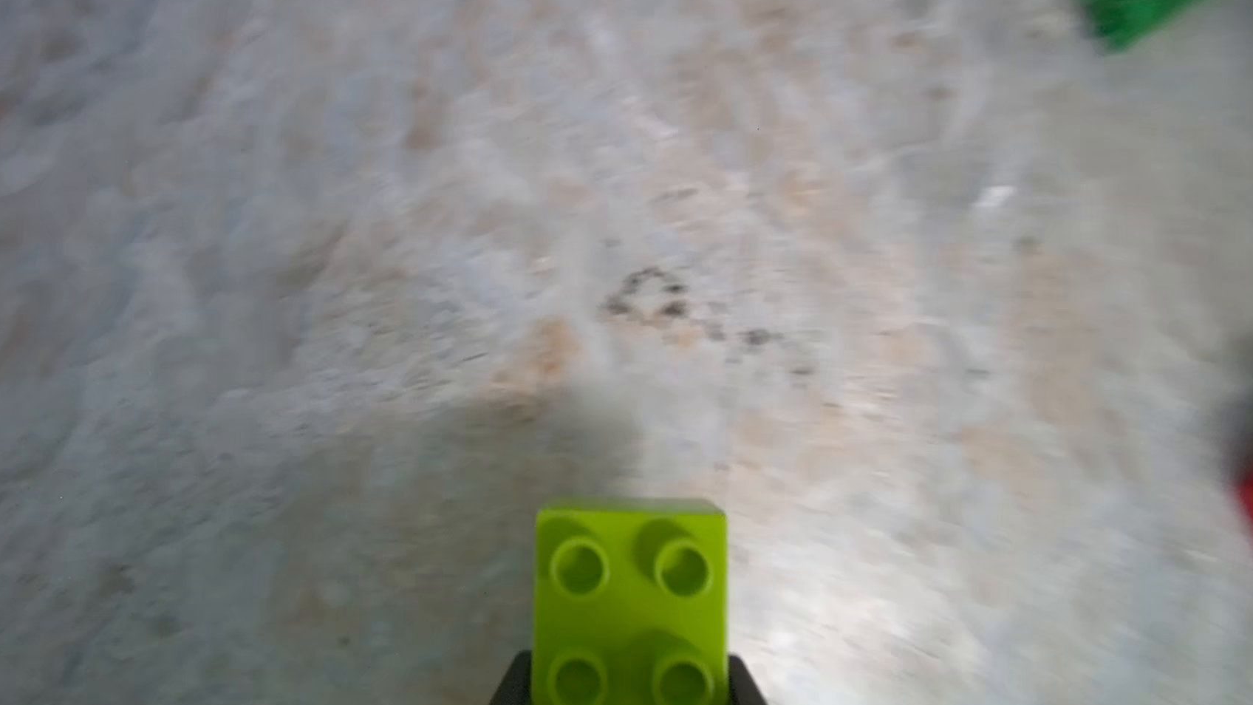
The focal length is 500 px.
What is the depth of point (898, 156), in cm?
14.0
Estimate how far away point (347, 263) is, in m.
0.115
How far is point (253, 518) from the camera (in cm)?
10.8
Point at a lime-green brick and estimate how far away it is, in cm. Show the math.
Location: (628, 595)
Edge pixels: (533, 661), (726, 661)
Span in the image = 726 − 533 = 193 px
Real span ≈ 3.1 cm
Distance = focal length × real span ÷ span in the image = 500 × 3.1 ÷ 193 = 8.0 cm
